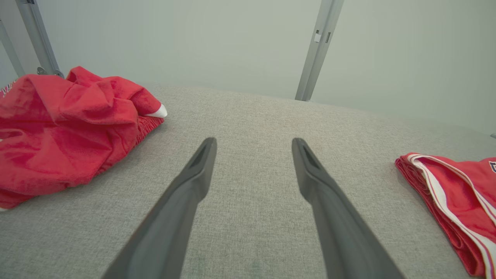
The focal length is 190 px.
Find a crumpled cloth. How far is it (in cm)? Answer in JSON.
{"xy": [66, 128], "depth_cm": 16.9}
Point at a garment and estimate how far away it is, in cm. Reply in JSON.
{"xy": [457, 197], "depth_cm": 21.9}
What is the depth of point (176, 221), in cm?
6.7
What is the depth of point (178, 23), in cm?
64.2
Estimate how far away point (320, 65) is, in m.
0.717
